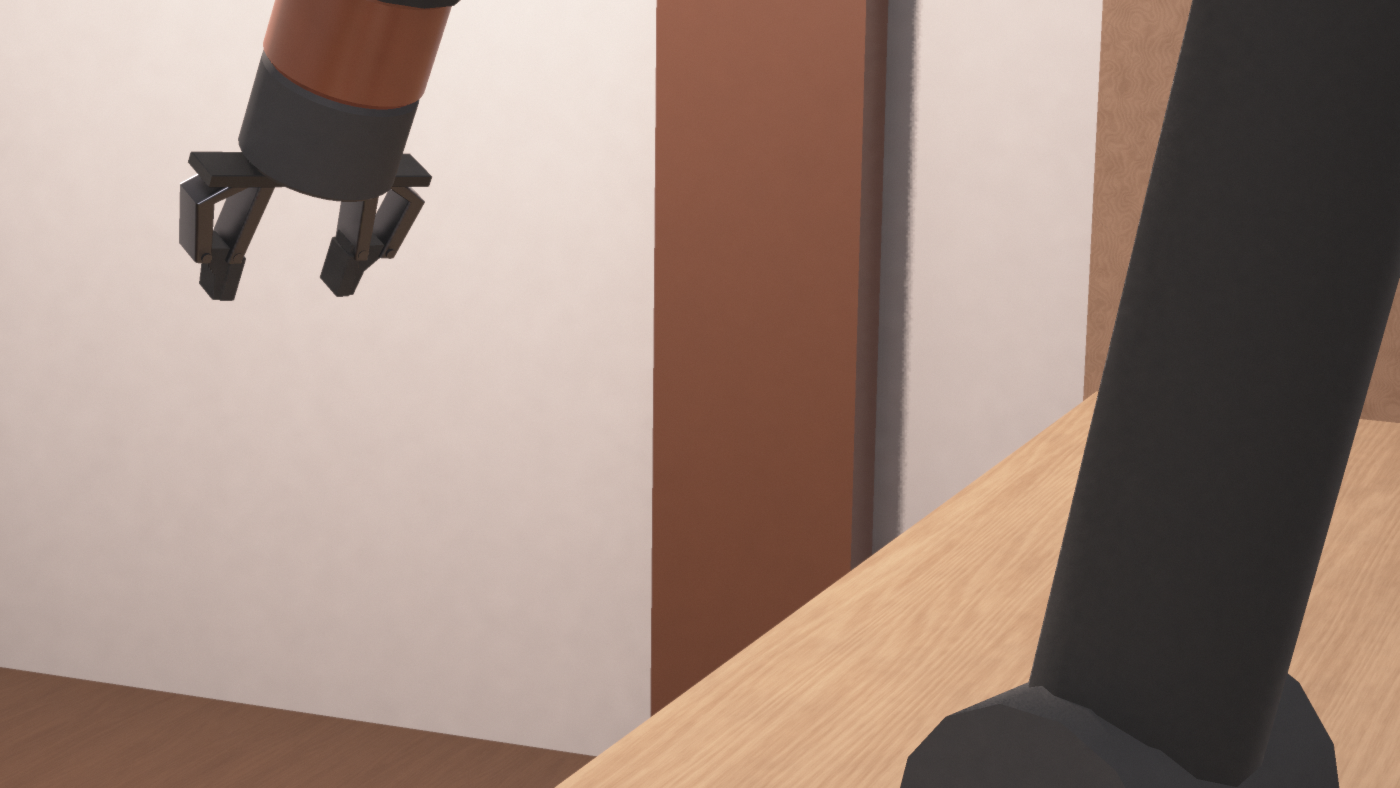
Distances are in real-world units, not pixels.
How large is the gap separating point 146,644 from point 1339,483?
3373 millimetres

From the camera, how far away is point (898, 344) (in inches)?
131.68

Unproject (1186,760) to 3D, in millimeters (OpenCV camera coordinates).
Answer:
(151, 114, 741)

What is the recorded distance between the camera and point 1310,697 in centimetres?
134.7

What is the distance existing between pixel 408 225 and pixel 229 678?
290.2 cm

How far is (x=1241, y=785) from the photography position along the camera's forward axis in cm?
75.6

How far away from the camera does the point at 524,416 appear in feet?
11.72

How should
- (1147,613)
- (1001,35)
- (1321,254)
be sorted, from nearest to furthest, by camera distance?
(1321,254)
(1147,613)
(1001,35)

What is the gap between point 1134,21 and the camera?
2033mm

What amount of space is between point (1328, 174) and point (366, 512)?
311.5 cm

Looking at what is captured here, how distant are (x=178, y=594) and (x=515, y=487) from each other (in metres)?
0.65

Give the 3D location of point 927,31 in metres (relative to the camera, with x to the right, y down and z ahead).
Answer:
(0.309, -0.492, 3.239)

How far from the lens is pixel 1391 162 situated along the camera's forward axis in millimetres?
678

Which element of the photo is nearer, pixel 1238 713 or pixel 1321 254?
pixel 1321 254

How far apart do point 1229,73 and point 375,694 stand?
320.5cm

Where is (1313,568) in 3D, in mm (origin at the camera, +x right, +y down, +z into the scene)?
(190, 54, 739)

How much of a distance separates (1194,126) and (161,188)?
3183 millimetres

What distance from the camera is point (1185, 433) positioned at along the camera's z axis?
2.322 feet

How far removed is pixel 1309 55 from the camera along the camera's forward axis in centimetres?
66.4

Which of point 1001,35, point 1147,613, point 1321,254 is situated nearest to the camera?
point 1321,254

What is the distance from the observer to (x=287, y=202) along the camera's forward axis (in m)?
3.64

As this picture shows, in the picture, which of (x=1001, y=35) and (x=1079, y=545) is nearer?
(x=1079, y=545)
